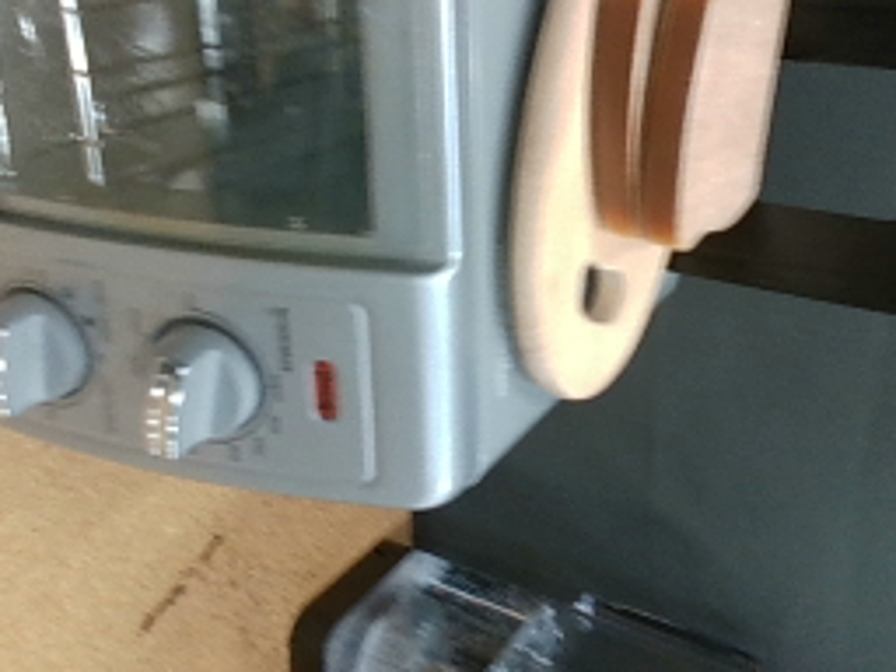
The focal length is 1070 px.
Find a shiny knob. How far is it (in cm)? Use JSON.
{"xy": [204, 397], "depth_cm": 31.2}
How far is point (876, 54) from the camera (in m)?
0.39
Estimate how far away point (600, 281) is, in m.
0.36
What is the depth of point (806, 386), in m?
0.61
